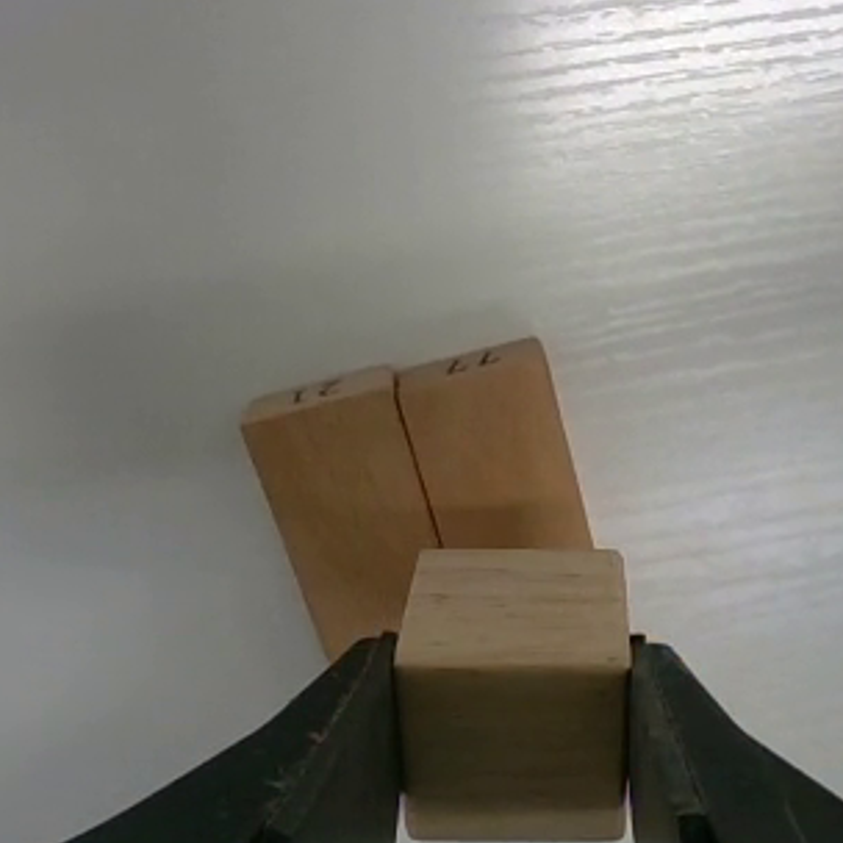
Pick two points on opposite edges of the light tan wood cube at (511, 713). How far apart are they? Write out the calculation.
Actual span: about 3.9 cm
Edge pixels: (511, 553), (511, 838)
Span in pixels = 838 - 553 = 285 px
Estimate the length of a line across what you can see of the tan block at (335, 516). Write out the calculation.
Actual span: about 2.4 cm
Edge pixels: (280, 531), (422, 493)
Span in pixels = sqrt((422 - 280)^2 + (531 - 493)^2) = 147 px
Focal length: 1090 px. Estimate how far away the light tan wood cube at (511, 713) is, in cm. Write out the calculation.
Distance = focal length * actual span / span in pixels = 1090 * 3.9 / 285 = 14.9 cm
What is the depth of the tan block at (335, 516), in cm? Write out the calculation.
Distance = focal length * actual span / span in pixels = 1090 * 2.4 / 147 = 17.8 cm
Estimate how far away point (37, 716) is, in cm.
19.8
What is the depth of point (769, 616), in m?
0.207
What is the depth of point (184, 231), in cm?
16.8
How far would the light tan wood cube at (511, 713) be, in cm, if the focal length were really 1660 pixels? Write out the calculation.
Distance = focal length * actual span / span in pixels = 1660 * 3.9 / 285 = 22.7 cm
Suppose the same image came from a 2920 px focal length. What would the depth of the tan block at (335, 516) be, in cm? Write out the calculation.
Distance = focal length * actual span / span in pixels = 2920 * 2.4 / 147 = 47.7 cm
